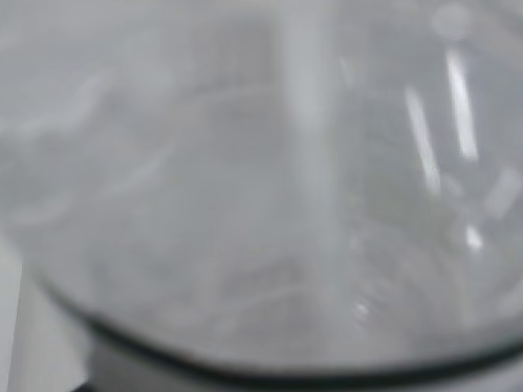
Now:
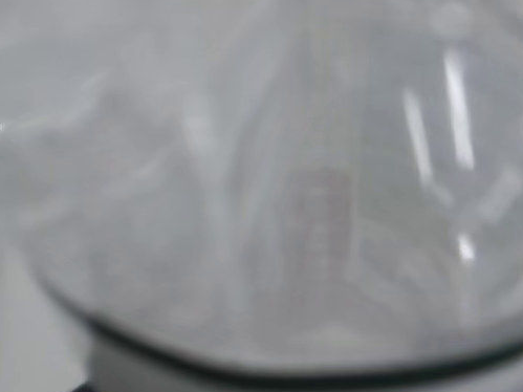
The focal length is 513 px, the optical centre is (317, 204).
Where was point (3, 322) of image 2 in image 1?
[38, 319]
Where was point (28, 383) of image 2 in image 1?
[64, 378]
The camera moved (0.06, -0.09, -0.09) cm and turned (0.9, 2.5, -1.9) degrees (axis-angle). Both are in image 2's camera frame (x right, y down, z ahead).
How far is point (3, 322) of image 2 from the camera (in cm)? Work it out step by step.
In image 1: (38, 319)
Lens distortion: small
Corrected for the turn = (38, 319) rotated by (-0.9, -2.5, 1.9) degrees = (3, 321)
Shift in y = 321 − 322 = -1 px, too small to triangulate
Depth ≈ 40.2 cm
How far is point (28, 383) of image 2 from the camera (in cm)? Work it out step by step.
In image 1: (64, 378)
Lens distortion: small
Corrected for the turn = (64, 378) rotated by (-0.9, -2.5, 1.9) degrees = (28, 382)
Shift in y = 382 − 383 = -1 px, too small to triangulate
Depth ≈ 38.8 cm
